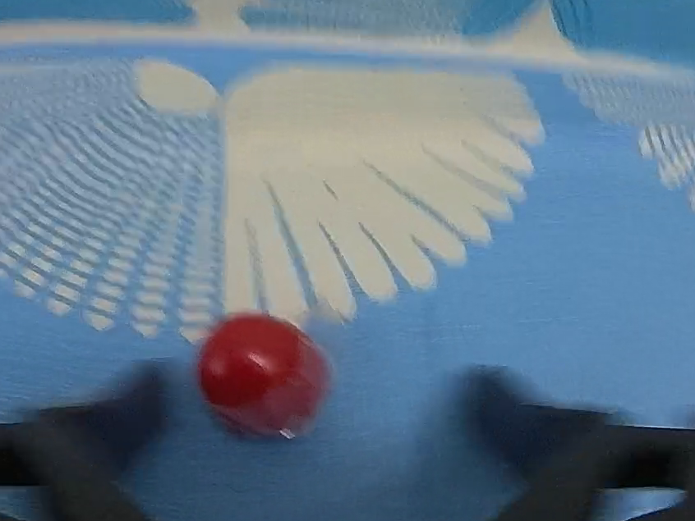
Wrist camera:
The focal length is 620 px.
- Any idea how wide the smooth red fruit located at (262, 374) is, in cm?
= 3.2
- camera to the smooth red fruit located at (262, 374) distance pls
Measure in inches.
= 5.3
